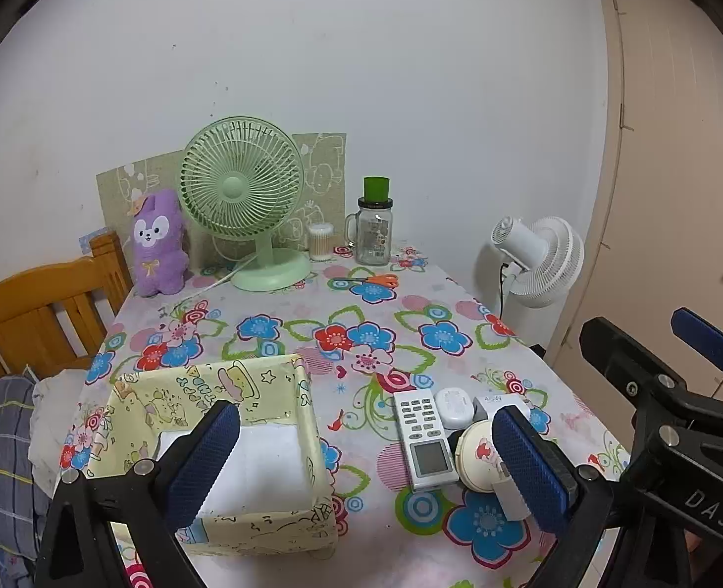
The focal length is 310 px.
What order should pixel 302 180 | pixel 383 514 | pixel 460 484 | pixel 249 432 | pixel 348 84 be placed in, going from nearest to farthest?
pixel 383 514, pixel 460 484, pixel 249 432, pixel 302 180, pixel 348 84

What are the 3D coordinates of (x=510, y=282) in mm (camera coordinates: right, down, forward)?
(436, -40, 820)

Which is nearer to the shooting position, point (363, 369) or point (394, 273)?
point (363, 369)

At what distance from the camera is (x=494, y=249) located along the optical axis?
37.38 inches

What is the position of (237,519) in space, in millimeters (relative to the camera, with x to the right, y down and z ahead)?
(-75, 133, 134)

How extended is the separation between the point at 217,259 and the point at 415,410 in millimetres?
582

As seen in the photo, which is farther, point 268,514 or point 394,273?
point 394,273

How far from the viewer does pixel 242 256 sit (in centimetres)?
69.0

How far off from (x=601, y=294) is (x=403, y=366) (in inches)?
44.31

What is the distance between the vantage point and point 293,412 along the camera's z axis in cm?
28.9

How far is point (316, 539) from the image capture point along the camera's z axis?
16.6 centimetres

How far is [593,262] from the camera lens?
101.7 cm

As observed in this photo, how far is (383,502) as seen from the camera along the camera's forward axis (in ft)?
0.765

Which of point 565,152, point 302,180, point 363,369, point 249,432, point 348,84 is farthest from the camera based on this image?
point 565,152

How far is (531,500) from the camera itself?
2.60 inches

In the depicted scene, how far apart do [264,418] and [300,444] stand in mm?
46

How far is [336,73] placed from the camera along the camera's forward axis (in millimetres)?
549

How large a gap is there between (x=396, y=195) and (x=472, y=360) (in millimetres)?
496

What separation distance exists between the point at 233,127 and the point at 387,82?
0.407 m

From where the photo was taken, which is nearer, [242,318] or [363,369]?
[363,369]

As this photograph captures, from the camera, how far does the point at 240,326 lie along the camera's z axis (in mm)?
464

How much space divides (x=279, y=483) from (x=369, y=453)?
0.320ft

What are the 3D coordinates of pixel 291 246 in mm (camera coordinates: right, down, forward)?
(-171, -116, 727)
